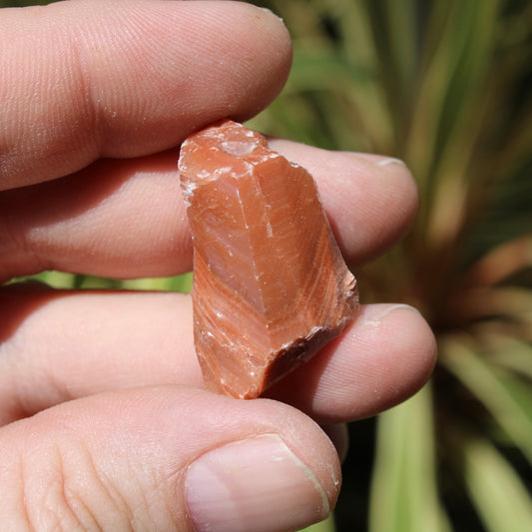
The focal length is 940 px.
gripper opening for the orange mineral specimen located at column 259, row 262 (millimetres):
20
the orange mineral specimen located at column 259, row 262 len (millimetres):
37
